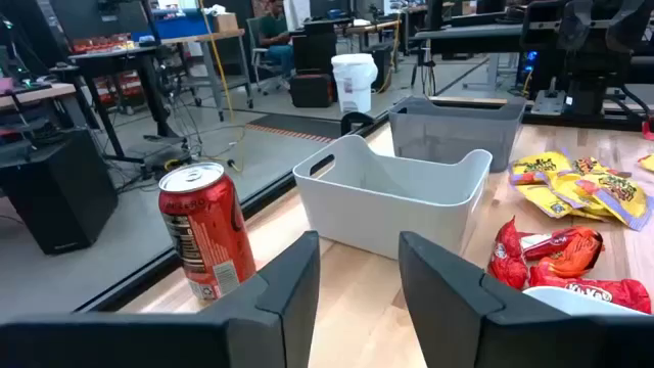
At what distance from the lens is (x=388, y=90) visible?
4530mm

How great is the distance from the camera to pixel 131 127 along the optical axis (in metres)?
4.026

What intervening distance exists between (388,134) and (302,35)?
4.180 metres

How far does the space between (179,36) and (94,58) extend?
127.8cm

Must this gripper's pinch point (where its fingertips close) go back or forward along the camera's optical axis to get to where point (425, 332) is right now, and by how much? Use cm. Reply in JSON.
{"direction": "back", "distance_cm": 2.5}

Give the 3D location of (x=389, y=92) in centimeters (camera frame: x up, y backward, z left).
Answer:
(126.1, -441.7, -80.0)

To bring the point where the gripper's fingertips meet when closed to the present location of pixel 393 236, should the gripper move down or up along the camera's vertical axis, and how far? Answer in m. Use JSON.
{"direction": "down", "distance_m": 0.030}

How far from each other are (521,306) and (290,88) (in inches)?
175.02

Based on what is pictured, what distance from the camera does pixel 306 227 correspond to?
416 millimetres

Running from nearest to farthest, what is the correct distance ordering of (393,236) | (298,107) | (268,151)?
1. (393,236)
2. (268,151)
3. (298,107)

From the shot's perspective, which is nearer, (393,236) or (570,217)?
(393,236)

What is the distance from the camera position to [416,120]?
0.513 meters

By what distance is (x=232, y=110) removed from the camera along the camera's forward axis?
4486 millimetres

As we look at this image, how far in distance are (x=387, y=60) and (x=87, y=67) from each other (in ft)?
11.308

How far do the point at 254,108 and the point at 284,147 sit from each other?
1690 mm

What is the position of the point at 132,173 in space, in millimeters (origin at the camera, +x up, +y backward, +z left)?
(120, -2883, 1732)

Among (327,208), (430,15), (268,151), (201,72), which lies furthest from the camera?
(201,72)

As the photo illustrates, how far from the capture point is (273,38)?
15.968 feet

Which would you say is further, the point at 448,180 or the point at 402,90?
the point at 402,90

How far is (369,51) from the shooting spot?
14.739 ft

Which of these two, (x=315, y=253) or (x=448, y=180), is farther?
(x=448, y=180)

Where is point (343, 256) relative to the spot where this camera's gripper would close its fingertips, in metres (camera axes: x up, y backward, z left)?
(-0.056, -0.249, -0.005)

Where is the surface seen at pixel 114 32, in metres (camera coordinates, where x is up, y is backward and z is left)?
(1.259, -2.665, 1.749)

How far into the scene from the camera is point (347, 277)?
0.329m

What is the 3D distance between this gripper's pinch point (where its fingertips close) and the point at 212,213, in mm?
194

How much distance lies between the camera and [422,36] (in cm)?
105.5

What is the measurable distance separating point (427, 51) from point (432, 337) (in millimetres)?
1230
